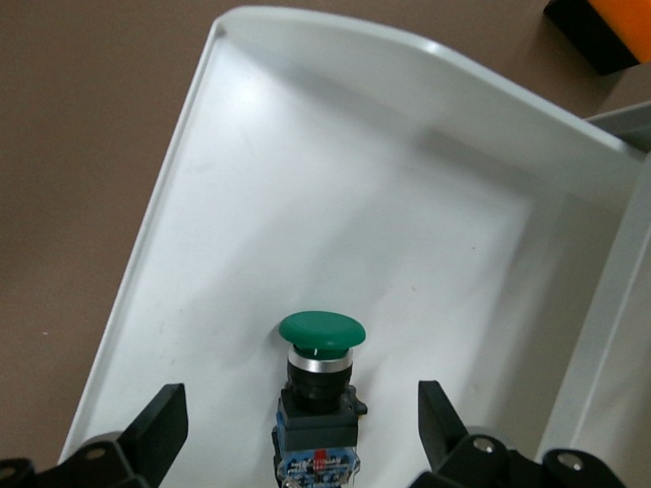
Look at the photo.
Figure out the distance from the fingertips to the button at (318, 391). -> 0.9 cm.
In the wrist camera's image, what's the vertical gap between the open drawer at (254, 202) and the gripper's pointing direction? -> Up: 7.7 cm.
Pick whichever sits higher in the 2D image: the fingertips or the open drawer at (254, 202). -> The open drawer at (254, 202).
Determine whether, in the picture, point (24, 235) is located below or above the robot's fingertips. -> Above.
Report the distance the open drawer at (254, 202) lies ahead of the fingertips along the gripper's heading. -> 3.0 cm.
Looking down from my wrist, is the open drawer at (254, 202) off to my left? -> Yes.
